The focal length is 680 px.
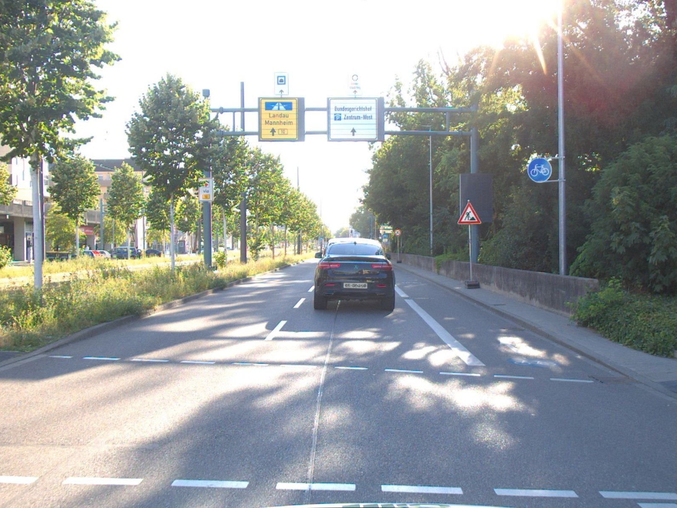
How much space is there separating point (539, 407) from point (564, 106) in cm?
1187

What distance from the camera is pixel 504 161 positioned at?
25.5 metres

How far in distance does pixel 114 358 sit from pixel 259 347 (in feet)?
7.08

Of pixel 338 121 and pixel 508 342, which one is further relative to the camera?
pixel 338 121

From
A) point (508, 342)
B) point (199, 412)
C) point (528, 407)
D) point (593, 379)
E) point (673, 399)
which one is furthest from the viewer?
point (508, 342)

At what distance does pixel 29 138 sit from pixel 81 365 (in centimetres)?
595

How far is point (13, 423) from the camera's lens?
6110mm

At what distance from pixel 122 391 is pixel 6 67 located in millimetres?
6745

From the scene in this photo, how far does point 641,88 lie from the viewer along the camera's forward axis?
691 inches

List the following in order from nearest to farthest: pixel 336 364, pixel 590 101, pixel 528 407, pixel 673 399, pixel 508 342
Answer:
pixel 528 407 → pixel 673 399 → pixel 336 364 → pixel 508 342 → pixel 590 101

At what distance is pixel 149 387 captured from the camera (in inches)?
303

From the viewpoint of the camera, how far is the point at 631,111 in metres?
17.6

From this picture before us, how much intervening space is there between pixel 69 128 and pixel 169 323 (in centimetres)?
420

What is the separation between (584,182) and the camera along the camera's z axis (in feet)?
60.6

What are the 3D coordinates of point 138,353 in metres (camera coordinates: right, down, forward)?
(-2.94, 1.40, 10.17)

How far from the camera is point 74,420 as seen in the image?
6.21 metres

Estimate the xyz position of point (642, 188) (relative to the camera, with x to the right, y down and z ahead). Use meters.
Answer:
(5.77, -1.18, 12.81)

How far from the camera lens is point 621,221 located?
41.9 ft

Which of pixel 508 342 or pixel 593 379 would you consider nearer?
pixel 593 379

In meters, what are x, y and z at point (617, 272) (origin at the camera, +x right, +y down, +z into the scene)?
(5.65, 0.37, 13.64)

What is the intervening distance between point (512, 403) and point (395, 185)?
4872 cm

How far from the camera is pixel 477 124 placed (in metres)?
25.6

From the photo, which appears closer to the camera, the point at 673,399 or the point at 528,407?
the point at 528,407
